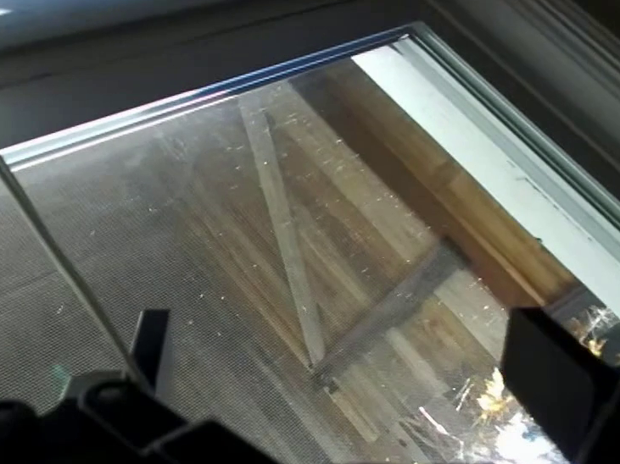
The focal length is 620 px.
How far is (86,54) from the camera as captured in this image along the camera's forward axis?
0.36m

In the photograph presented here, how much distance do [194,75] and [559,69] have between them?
31.3 centimetres

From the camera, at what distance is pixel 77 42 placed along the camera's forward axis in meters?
0.36

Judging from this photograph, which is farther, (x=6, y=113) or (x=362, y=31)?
(x=362, y=31)

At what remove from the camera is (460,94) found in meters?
0.58

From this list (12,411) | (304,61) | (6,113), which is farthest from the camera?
(304,61)

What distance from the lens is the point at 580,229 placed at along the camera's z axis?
0.59 meters

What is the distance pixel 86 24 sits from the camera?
35.6 cm

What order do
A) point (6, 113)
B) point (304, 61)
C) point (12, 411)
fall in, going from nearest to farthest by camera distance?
point (12, 411) → point (6, 113) → point (304, 61)

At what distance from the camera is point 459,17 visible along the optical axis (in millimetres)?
581

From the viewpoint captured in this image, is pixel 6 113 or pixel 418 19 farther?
pixel 418 19

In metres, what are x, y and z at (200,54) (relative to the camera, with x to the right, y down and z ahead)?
(-0.075, -0.121, 0.422)

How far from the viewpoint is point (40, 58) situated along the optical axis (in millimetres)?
338

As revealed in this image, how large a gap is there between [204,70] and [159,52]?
34 mm

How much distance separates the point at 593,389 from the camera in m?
0.13

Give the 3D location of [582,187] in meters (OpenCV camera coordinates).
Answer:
(0.214, -0.035, 0.531)

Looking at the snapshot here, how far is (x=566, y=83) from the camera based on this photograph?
0.55m

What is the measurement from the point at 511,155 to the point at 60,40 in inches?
15.83

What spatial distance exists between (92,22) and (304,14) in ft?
0.65

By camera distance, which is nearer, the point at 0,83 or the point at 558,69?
the point at 0,83

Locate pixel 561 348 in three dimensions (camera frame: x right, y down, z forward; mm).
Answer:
(54, 26, 143)

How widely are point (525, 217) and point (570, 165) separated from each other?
0.349 feet

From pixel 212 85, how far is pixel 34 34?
0.410 ft
